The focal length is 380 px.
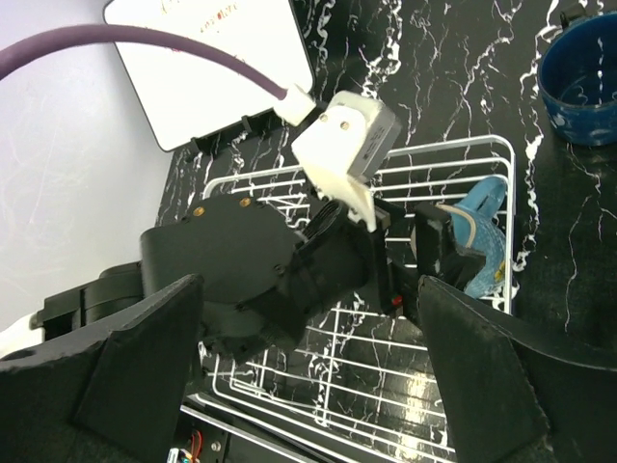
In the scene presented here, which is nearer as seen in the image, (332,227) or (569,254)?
(332,227)

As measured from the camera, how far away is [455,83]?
18.66 inches

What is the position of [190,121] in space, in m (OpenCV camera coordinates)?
(-0.239, -0.225, 0.738)

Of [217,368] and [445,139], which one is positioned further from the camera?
[217,368]

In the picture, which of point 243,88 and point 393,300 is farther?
point 243,88

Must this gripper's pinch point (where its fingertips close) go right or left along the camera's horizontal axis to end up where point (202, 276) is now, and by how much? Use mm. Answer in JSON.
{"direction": "left", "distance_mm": 44}

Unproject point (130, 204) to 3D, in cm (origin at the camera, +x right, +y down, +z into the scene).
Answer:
(-39.4, -6.6, 81.4)

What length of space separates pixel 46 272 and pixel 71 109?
0.313 m

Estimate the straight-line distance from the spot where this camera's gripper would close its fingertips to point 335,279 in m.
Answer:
0.091

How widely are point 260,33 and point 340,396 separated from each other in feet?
1.794

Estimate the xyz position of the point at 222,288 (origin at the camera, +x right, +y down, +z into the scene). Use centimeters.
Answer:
(-3.7, 2.2, 15.6)

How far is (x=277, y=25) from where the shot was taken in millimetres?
573

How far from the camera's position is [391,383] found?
0.435 metres

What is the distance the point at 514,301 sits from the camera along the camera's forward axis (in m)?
0.379

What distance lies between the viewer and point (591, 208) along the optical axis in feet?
1.174

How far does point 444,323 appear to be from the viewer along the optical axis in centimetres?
12.0

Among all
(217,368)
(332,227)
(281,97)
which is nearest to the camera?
(281,97)

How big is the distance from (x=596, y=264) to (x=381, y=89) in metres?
0.349

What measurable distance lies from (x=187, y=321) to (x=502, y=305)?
1.131ft

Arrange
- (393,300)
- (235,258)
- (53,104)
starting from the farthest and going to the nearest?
(53,104)
(393,300)
(235,258)

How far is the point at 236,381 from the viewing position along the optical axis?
57.0 cm

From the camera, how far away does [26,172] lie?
666 millimetres

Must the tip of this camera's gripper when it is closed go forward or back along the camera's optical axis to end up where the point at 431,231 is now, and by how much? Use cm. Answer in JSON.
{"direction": "forward", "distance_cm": 6.3}

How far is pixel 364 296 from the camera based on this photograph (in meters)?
0.272

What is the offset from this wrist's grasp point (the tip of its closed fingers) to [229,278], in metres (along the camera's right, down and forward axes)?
(-0.033, -0.001, 0.010)

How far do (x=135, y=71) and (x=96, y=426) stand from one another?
83.9cm

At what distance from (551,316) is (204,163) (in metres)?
0.647
